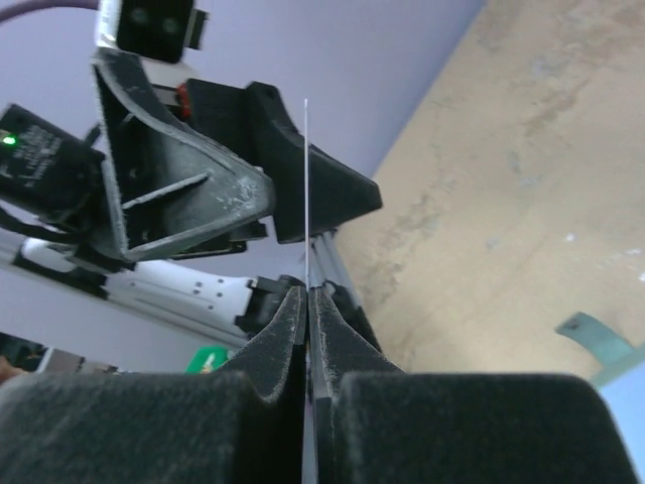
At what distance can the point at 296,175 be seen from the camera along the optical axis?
23.5 centimetres

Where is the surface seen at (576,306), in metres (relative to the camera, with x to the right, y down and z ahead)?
(0.193, 0.049, 0.333)

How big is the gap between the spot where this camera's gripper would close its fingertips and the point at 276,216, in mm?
107

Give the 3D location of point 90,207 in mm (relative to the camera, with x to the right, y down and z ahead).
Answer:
(-151, -23, 280)

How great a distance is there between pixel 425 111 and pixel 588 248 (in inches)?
15.64

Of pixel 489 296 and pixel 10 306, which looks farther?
pixel 10 306

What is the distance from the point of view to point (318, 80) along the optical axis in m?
0.71

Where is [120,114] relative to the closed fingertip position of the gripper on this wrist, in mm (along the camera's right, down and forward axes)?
(-90, -77, 53)

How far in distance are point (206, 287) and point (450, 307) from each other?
28.2 centimetres

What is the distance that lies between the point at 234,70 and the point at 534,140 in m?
0.46

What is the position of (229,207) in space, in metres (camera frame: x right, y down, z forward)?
(-0.037, -0.014, 0.172)

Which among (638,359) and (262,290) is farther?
(262,290)

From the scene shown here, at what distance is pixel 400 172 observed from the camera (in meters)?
0.67

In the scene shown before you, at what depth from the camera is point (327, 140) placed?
0.76 meters

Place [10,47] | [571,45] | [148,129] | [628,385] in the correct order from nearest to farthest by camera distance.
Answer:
[148,129]
[628,385]
[571,45]
[10,47]

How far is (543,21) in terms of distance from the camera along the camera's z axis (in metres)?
0.52

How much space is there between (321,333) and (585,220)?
0.34 metres

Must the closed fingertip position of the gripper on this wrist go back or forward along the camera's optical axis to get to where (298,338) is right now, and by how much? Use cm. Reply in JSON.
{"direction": "back", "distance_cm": 5.3}

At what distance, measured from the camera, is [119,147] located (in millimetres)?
200

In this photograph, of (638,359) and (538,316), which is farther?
(538,316)

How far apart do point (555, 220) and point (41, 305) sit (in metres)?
0.81

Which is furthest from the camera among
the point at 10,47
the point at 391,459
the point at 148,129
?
the point at 10,47

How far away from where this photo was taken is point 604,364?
0.975ft

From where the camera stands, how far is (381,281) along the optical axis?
0.59 metres

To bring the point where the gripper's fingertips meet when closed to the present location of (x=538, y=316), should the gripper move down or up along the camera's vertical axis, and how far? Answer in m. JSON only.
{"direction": "down", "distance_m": 0.043}

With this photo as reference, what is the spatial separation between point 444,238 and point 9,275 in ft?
2.34

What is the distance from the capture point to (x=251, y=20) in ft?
2.16
